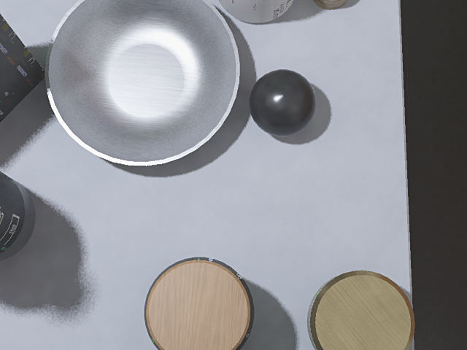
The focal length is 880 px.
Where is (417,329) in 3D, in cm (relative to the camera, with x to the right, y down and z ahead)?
(31.7, 26.5, 152.0)

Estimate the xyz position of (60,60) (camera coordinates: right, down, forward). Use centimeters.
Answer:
(-14.7, -9.7, 75.1)

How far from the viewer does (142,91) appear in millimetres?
771

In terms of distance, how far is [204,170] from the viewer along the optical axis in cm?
76.5

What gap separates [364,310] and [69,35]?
1.109 ft

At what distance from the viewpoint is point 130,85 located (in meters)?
0.772

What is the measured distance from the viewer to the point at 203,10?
755mm

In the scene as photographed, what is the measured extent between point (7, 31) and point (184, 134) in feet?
0.586

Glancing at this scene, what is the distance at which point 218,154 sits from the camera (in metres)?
0.767

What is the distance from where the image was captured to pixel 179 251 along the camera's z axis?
0.754 meters

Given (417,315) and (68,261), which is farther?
(417,315)

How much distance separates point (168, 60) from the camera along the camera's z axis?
775 millimetres

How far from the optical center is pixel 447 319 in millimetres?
1523

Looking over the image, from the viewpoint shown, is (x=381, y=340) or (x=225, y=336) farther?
(x=381, y=340)

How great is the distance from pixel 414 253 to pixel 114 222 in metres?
0.891

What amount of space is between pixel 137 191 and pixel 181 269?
131 millimetres

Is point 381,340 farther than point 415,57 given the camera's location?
No
